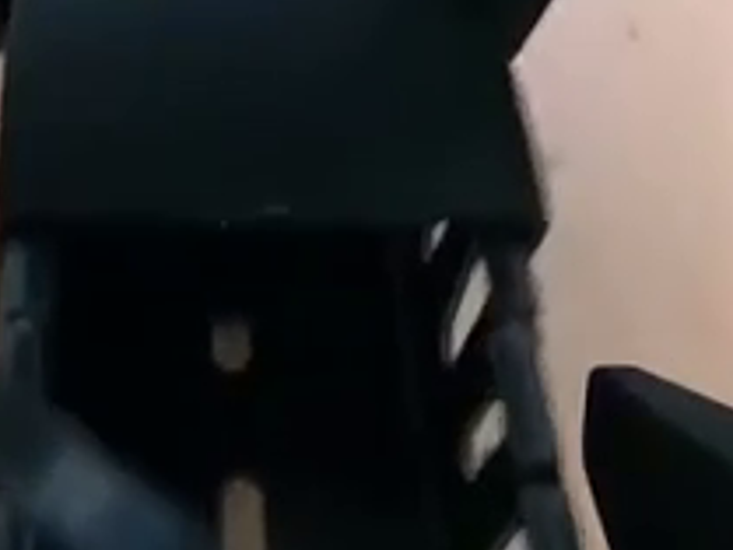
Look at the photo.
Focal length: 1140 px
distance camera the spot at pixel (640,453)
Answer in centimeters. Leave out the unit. 10.0
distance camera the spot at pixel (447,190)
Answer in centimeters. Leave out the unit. 10.5
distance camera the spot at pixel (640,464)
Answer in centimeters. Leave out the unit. 10.0
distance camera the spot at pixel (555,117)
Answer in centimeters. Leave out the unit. 17.8
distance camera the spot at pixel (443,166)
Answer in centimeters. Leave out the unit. 10.6
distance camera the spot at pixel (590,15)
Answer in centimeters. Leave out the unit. 19.1
